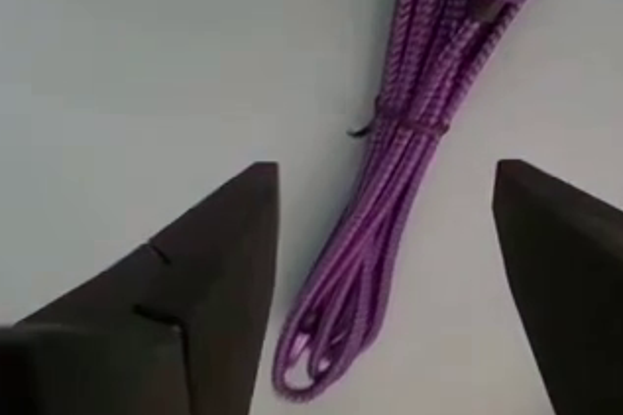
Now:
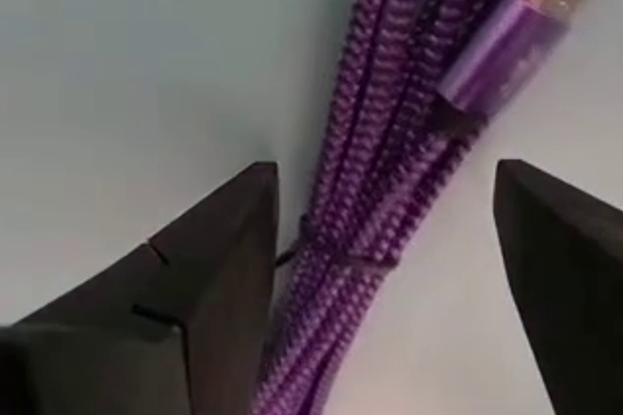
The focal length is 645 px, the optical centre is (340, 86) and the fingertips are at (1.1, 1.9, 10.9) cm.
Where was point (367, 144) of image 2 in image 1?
[422, 30]
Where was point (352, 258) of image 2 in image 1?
[413, 123]
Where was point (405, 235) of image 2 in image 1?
[452, 105]
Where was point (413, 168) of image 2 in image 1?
[456, 46]
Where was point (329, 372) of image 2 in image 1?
[399, 219]
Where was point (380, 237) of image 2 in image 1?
[433, 105]
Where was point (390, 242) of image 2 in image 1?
[441, 110]
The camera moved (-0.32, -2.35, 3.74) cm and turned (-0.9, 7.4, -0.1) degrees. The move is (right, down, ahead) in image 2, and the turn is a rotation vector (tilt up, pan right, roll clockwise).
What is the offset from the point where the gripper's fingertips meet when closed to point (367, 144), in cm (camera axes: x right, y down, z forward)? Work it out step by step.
In image 1: (422, 30)
Lens distortion: small
Without the rotation = (422, 30) rotated by (0.9, -7.4, 0.1) degrees = (338, 20)
Parallax in y = 20 - 144 = -124 px
Pixels from centre = 20 - 86 = -66 px
Depth = (focal length * move down - pixels from centre * move ahead) / parallax = (645 * (-2.35) - (-66) * 3.74) / (-124) = (-1515.75 - (-246.84)) / (-124) = -1268.91 / (-124) = 10.2 cm
Right of the camera = (x - centre x) * depth / focal length = (367 - 340) * 10.2 / 645 = 0.4 cm
Down from the camera = (y - centre y) * depth / focal length = (144 - 86) * 10.2 / 645 = 0.9 cm
From the fingertips = (right, down, depth) - fingertips = (0.4, 0.9, 10.2) - (1.1, 1.9, 10.9) = (-0.7, -1.0, -0.7) cm
Would closing now pinch that exact spot? maybe
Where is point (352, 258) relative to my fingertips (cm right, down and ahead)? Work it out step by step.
In image 1: (413, 123)
Lens distortion: small
Without the rotation = (413, 123) rotated by (0.9, -7.4, 0.1) degrees = (329, 113)
Parallax in y = 113 - 258 = -145 px
Pixels from centre = 113 - 86 = 27 px
Depth = (focal length * move down - pixels from centre * move ahead) / parallax = (645 * (-2.35) - 27 * 3.74) / (-145) = (-1515.75 - 100.98) / (-145) = -1616.73 / (-145) = 11.1 cm
Right of the camera = (x - centre x) * depth / focal length = (352 - 340) * 11.1 / 645 = 0.2 cm
Down from the camera = (y - centre y) * depth / focal length = (258 - 86) * 11.1 / 645 = 3.0 cm
From the fingertips = (right, down, depth) - fingertips = (0.2, 3.0, 11.1) - (1.1, 1.9, 10.9) = (-0.9, 1.1, 0.2) cm
Would closing now pinch that exact spot? maybe
